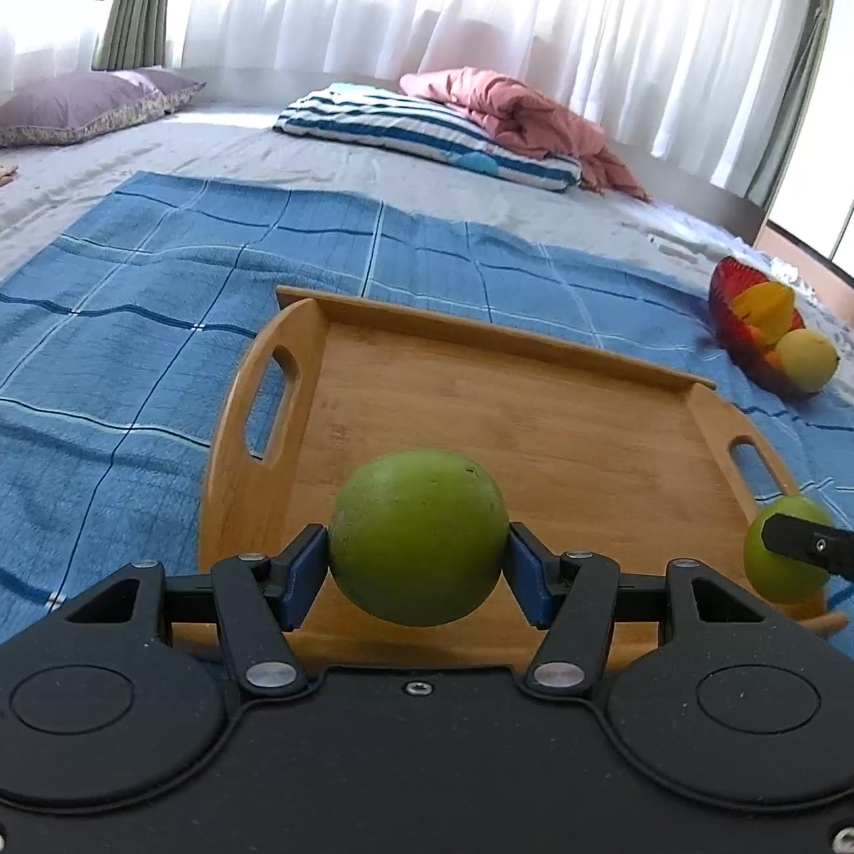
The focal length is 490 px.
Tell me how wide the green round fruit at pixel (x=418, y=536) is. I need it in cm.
5.0 centimetres

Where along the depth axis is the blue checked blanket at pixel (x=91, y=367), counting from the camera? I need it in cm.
25.3 centimetres

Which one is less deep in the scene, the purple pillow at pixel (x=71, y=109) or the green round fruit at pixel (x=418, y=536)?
the green round fruit

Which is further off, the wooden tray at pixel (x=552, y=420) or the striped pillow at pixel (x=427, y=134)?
the striped pillow

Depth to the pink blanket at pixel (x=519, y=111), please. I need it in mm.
918 millimetres

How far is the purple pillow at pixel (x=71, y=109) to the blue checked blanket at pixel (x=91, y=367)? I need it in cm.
96.9 centimetres

